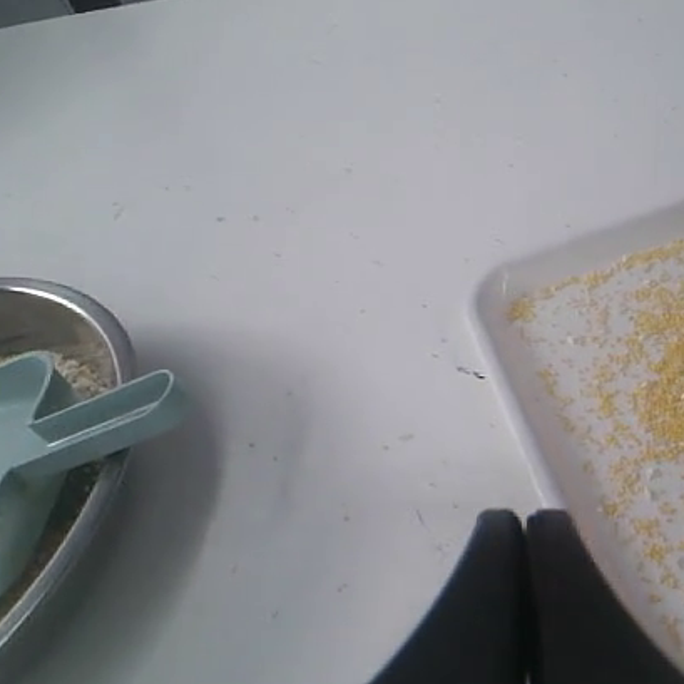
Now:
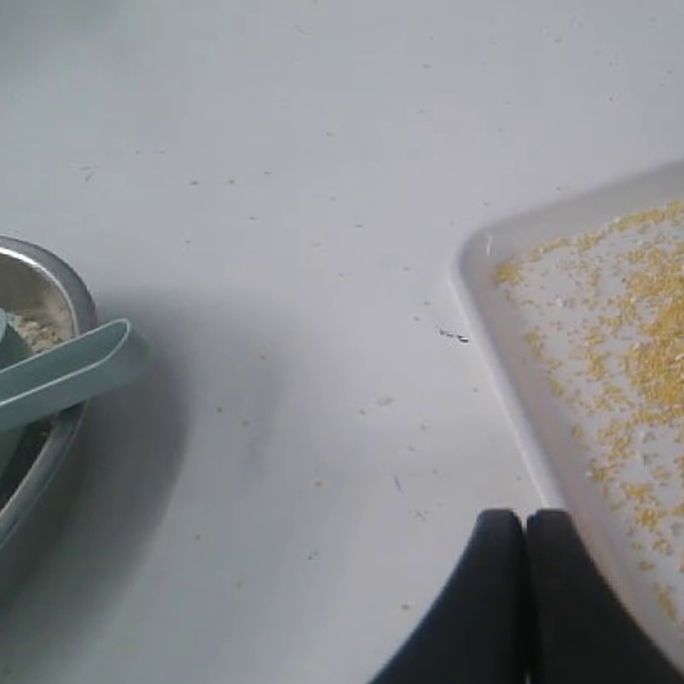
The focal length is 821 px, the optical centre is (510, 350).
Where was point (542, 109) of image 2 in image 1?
[552, 145]
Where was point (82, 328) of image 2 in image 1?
[123, 369]
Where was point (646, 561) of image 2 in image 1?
[655, 594]
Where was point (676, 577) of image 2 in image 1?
[683, 610]
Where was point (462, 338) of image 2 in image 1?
[479, 375]
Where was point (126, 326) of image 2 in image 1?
[168, 377]
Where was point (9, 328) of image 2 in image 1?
[54, 373]
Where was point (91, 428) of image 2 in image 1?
[130, 464]
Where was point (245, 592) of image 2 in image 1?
[280, 623]
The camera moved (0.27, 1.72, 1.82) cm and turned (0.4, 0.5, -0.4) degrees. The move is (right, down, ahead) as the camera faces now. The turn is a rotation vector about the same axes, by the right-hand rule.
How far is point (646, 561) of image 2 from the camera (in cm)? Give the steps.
In image 1: (655, 594)
Lens distortion: small
Without the rotation = (655, 594) rotated by (-0.4, -0.5, 0.4) degrees = (646, 601)
Disparity in y = 601 - 561 = 40 px
Pixels from centre = 601 - 350 = 251 px
Depth = (focal length * move down - pixels from centre * move ahead) / disparity = (821 * 1.72 - 251 * 1.82) / 40 = (1412.12 - 456.82) / 40 = 955.3 / 40 = 23.9 cm
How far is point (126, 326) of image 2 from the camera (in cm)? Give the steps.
In image 1: (168, 377)
Lens distortion: small
Without the rotation = (168, 377) rotated by (-0.4, -0.5, 0.4) degrees = (159, 380)
Disparity in y = 380 - 326 = 54 px
Pixels from centre = 380 - 350 = 30 px
Depth = (focal length * move down - pixels from centre * move ahead) / disparity = (821 * 1.72 - 30 * 1.82) / 54 = (1412.12 - 54.6) / 54 = 1357.52 / 54 = 25.1 cm
